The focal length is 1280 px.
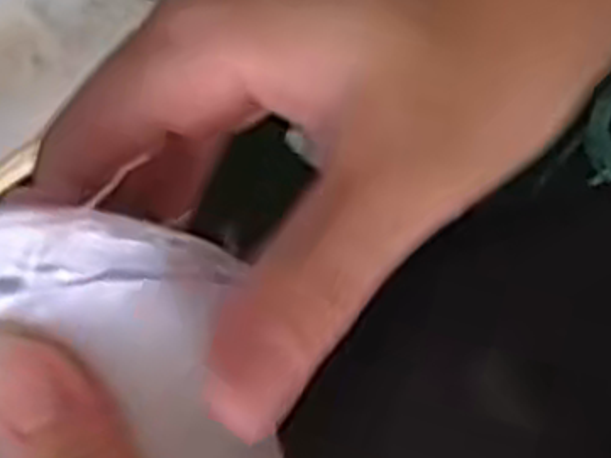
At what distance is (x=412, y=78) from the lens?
0.229m

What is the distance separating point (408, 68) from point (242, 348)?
0.057m

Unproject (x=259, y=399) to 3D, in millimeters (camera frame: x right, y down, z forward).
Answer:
(-8, 30, 220)

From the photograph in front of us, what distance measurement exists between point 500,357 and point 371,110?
0.148 m

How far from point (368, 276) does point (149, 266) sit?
0.039 metres

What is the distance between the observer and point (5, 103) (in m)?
0.589

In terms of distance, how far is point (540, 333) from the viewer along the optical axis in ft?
1.178

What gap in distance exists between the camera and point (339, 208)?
0.751ft

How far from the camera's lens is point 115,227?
0.745ft

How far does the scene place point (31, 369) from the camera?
0.224 metres

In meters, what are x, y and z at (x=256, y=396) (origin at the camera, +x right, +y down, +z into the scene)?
(-0.008, 0.029, 0.220)

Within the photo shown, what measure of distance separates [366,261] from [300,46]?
0.040m

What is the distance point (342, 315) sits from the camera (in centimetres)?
22.8

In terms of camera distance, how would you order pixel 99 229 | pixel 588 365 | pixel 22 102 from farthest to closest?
1. pixel 22 102
2. pixel 588 365
3. pixel 99 229

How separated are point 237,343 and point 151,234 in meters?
0.027

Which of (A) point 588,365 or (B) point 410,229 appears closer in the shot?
(B) point 410,229

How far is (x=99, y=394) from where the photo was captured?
22.9 cm

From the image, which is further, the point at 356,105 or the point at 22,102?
the point at 22,102

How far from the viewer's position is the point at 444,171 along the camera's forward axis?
23.4 cm

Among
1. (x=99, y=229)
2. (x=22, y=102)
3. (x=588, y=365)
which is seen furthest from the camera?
(x=22, y=102)

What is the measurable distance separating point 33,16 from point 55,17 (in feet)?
0.034

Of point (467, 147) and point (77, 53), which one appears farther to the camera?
point (77, 53)

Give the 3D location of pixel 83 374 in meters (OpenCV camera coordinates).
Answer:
(-0.040, 0.026, 0.229)
